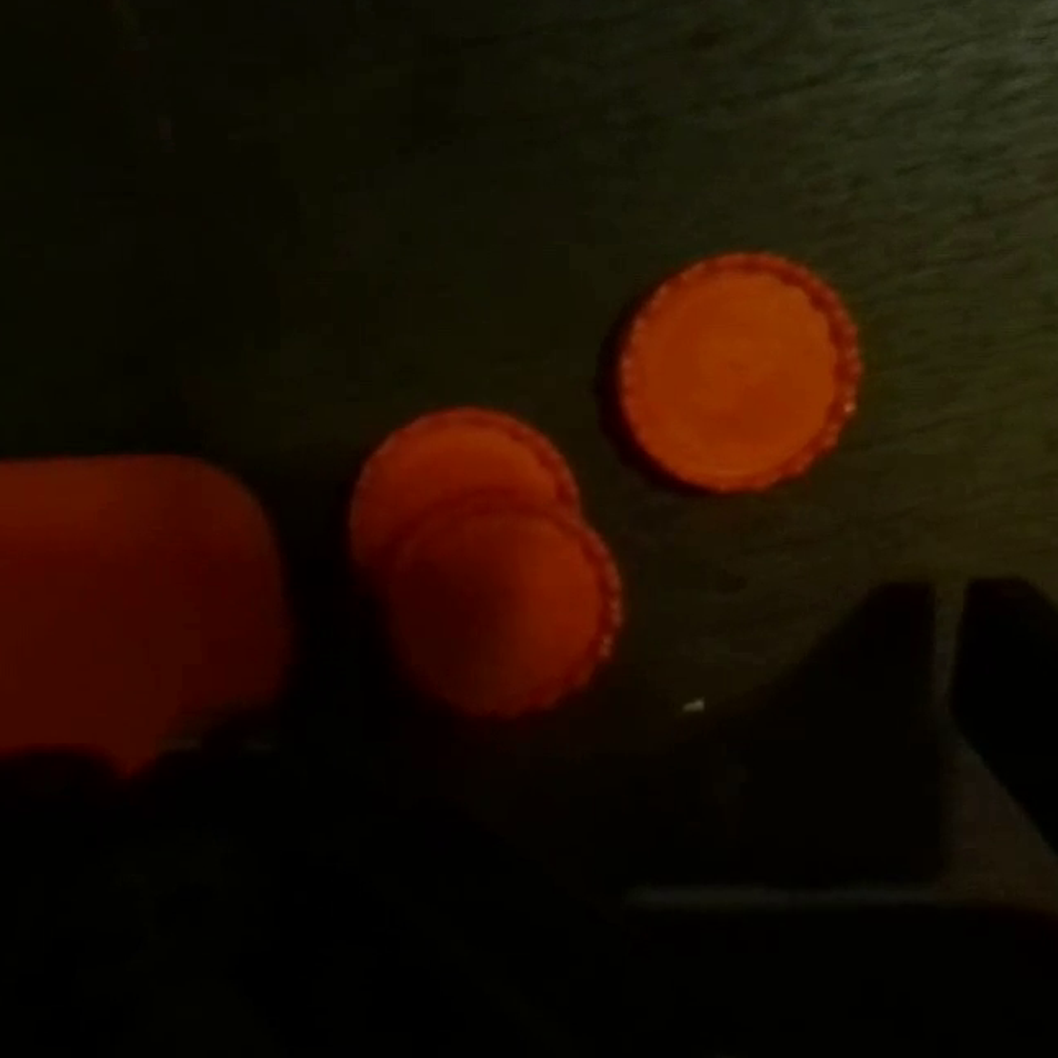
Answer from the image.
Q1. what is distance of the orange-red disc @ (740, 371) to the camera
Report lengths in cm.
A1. 15.6 cm.

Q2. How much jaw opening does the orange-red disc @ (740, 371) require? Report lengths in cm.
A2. 3.3 cm.

